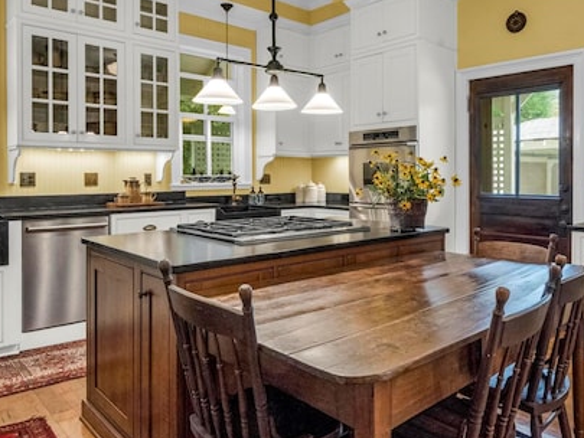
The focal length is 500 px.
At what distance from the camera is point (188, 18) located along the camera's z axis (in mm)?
4779

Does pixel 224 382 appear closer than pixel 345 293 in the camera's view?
Yes

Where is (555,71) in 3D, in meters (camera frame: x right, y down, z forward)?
(2.00, -1.12, 3.67)

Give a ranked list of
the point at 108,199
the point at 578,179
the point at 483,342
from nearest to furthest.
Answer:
the point at 483,342 < the point at 578,179 < the point at 108,199

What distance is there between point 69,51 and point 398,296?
323 cm

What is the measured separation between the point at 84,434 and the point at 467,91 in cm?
374

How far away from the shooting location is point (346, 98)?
5.01 meters

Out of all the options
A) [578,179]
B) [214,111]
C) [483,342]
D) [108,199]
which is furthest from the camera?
[214,111]

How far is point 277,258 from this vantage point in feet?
6.90

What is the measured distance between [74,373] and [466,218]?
3186 mm

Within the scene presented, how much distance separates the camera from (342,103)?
16.5ft

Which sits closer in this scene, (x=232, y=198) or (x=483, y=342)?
(x=483, y=342)

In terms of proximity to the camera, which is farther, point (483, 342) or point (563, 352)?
point (563, 352)

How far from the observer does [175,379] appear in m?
1.84

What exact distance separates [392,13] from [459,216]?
1.83 metres

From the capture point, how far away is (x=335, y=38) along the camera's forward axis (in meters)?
5.11

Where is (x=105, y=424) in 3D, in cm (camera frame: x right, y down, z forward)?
(-84, 92, 235)

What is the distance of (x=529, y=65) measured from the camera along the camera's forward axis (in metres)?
3.80

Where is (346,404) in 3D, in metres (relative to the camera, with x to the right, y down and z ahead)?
(0.13, 0.44, 1.22)

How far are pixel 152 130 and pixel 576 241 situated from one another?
332 cm

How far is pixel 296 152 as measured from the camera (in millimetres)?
5385

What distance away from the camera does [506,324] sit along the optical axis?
4.06ft

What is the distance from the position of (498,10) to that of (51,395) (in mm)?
4207
